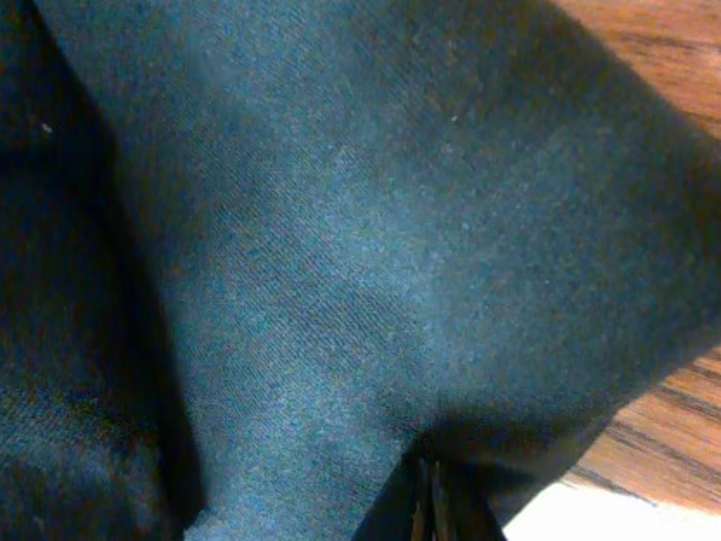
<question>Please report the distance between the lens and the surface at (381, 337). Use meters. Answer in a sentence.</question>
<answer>In this image, the depth of the surface at (381, 337) is roughly 0.091 metres.</answer>
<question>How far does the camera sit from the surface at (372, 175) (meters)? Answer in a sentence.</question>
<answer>The surface at (372, 175) lies at roughly 0.085 metres from the camera.</answer>
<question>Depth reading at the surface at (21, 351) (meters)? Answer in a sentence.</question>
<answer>From the lens, the surface at (21, 351) is about 0.117 metres away.</answer>
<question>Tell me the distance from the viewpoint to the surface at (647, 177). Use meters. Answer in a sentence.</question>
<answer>From the lens, the surface at (647, 177) is about 0.065 metres away.</answer>
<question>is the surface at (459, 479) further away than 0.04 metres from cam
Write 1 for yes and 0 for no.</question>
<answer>1</answer>
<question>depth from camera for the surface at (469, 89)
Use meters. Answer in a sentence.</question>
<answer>Relative to the camera, the surface at (469, 89) sits at a depth of 0.074 metres.</answer>
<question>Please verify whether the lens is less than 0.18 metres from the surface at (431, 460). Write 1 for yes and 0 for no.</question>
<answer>1</answer>
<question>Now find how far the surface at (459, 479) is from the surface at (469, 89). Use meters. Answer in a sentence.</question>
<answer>The surface at (469, 89) and the surface at (459, 479) are 0.055 metres apart.</answer>
